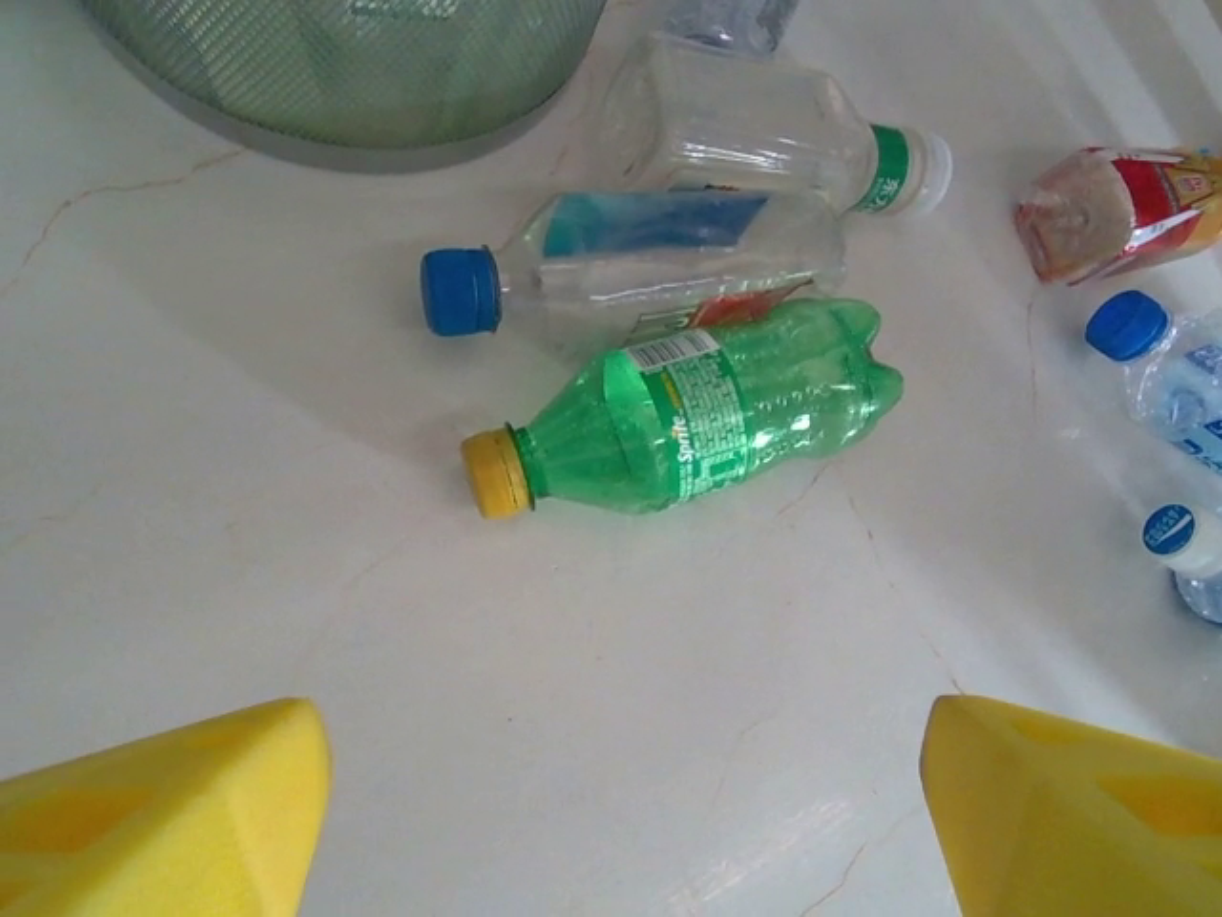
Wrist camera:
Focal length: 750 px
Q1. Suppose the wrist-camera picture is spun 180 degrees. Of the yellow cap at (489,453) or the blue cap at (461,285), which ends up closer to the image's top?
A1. the yellow cap

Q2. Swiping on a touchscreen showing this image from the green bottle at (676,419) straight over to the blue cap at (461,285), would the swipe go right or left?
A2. left

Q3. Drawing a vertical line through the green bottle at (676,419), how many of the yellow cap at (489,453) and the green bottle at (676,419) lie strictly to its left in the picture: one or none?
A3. one

